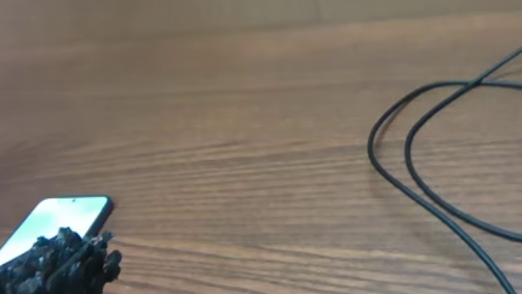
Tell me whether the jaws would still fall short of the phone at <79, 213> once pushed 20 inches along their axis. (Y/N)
N

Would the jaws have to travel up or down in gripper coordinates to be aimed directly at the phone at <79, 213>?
down

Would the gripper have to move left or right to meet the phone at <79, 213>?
left

